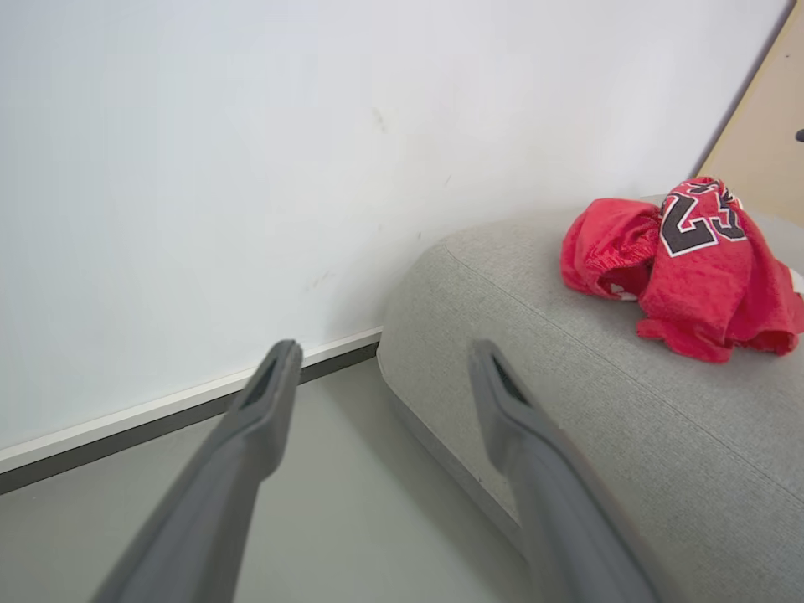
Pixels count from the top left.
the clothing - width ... 0.152 m
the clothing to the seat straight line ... 0.161 m
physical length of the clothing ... 0.220 m
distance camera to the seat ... 0.335 m
